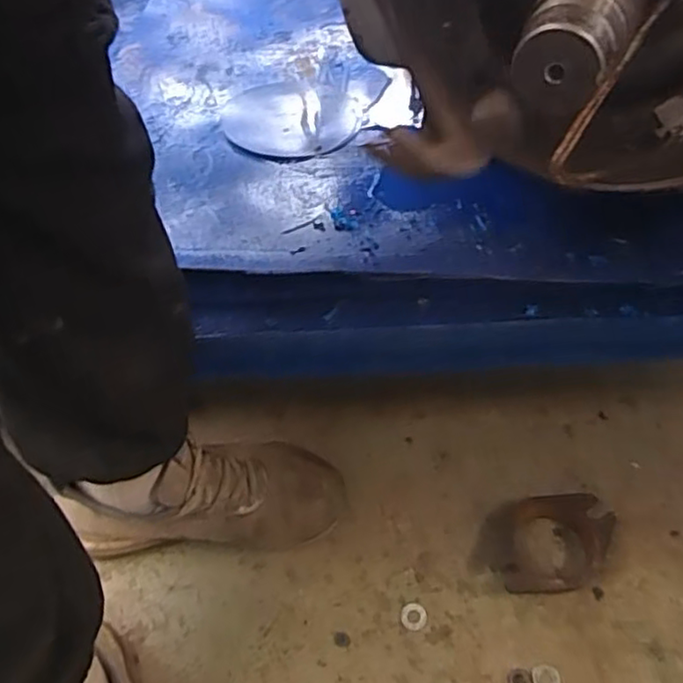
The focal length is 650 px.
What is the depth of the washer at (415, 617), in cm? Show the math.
Edges: (414, 602), (414, 631)
Actual span: about 2.8 cm
Span in pixels = 631 - 602 = 29 px
Depth = focal length * actual span / span in pixels = 650 * 2.8 / 29 = 62.8 cm
